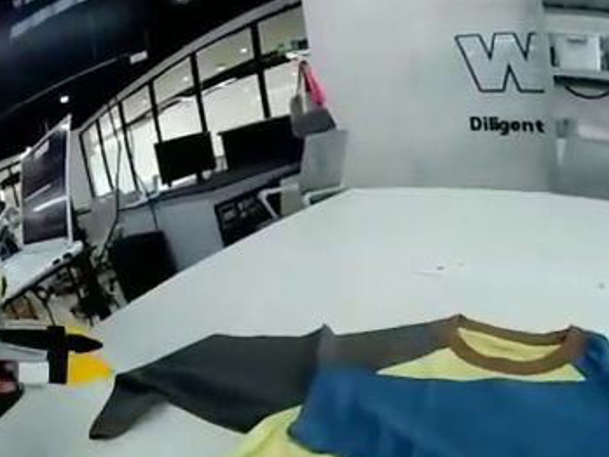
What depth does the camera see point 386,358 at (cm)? 31.1
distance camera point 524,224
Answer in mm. 627
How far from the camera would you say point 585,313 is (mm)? 311
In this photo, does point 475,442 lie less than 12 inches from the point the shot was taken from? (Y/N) Y
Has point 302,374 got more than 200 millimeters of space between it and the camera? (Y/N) Y
